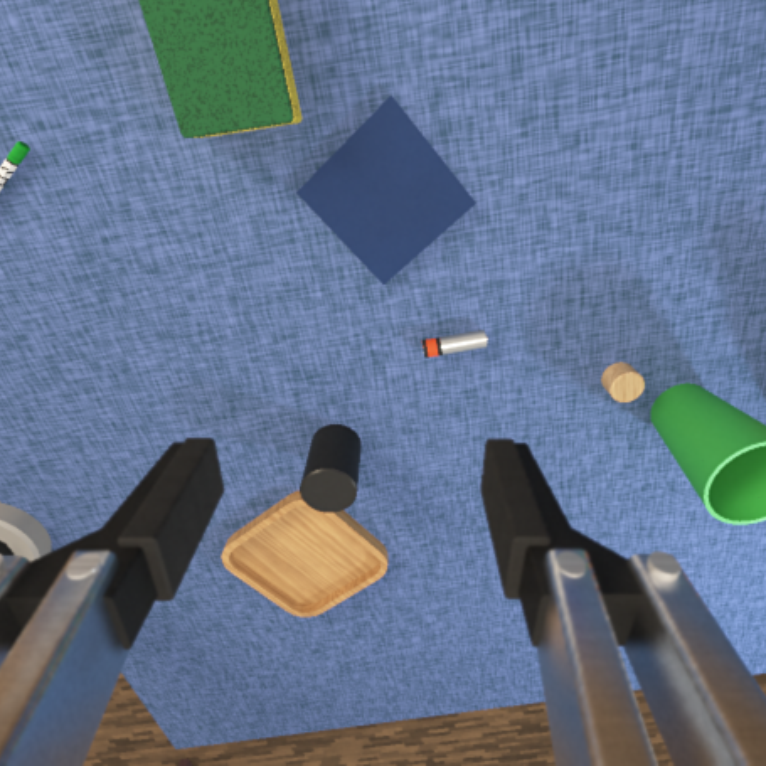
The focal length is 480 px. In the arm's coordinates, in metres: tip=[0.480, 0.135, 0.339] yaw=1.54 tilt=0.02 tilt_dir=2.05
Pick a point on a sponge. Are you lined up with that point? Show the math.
Sponge: pixel (218, 42)
Spot straight below the gripper: (377, 238)
Error right in the image ≈ -0.086 m
Error up in the image ≈ 0.110 m
Image right, in the arm's axes = (cos(yaw), sin(yaw)) = (cos(1.54), sin(1.54)) = (0.031, 1.000)
Image up, in the arm's axes = (-sin(yaw), cos(yaw)) = (-1.000, 0.031)
Move = error right · image right + error up · image up = -0.086 · (0.031, 1.000) + 0.110 · (-1.000, 0.031) = (-0.113, -0.083) m
Goal = tip + move = (0.480, 0.135) + (-0.113, -0.083) = (0.367, 0.052) m
Distance to move = √((-0.113)² + (-0.083)²) = 0.140 m
Lined up (within 0.02 m)? 0.140 ≥ 0.02, so no
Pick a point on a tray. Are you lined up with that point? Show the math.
Tray: pixel (305, 556)
Spot straight below the gripper: (377, 238)
Error right in the image ≈ -0.074 m
Error up in the image ≈ -0.319 m
Image right, in the arm's axes = (cos(yaw), sin(yaw)) = (cos(1.54), sin(1.54)) = (0.031, 1.000)
Image up, in the arm's axes = (-sin(yaw), cos(yaw)) = (-1.000, 0.031)
Move = error right · image right + error up · image up = -0.074 · (0.031, 1.000) + (-0.319) · (-1.000, 0.031) = (0.317, -0.084) m
Goal = tip + move = (0.480, 0.135) + (0.317, -0.084) = (0.797, 0.051) m
Distance to move = √(0.317² + (-0.084)²) = 0.328 m
Lined up (within 0.02 m)? 0.328 ≥ 0.02, so no
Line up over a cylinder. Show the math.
Cylinder: pixel (332, 468)
Spot straight below the gripper: (377, 238)
Error right in the image ≈ -0.034 m
Error up in the image ≈ -0.162 m
Image right, in the arm's axes = (cos(yaw), sin(yaw)) = (cos(1.54), sin(1.54)) = (0.031, 1.000)
Image up, in the arm's axes = (-sin(yaw), cos(yaw)) = (-1.000, 0.031)
Move = error right · image right + error up · image up = -0.034 · (0.031, 1.000) + (-0.162) · (-1.000, 0.031) = (0.161, -0.039) m
Goal = tip + move = (0.480, 0.135) + (0.161, -0.039) = (0.641, 0.096) m
Distance to move = √(0.161² + (-0.039)²) = 0.166 m
Already lined up (within 0.02 m)? 0.166 ≥ 0.02, so no
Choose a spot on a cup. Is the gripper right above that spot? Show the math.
Cup: pixel (723, 436)
Spot straight below the gripper: (377, 238)
Error right in the image ≈ 0.244 m
Error up in the image ≈ -0.120 m
Image right, in the arm's axes = (cos(yaw), sin(yaw)) = (cos(1.54), sin(1.54)) = (0.031, 1.000)
Image up, in the arm's axes = (-sin(yaw), cos(yaw)) = (-1.000, 0.031)
Move = error right · image right + error up · image up = 0.244 · (0.031, 1.000) + (-0.120) · (-1.000, 0.031) = (0.128, 0.240) m
Goal = tip + move = (0.480, 0.135) + (0.128, 0.240) = (0.608, 0.375) m
Distance to move = √(0.128² + 0.240²) = 0.272 m
Lined up (within 0.02 m)? 0.272 ≥ 0.02, so no
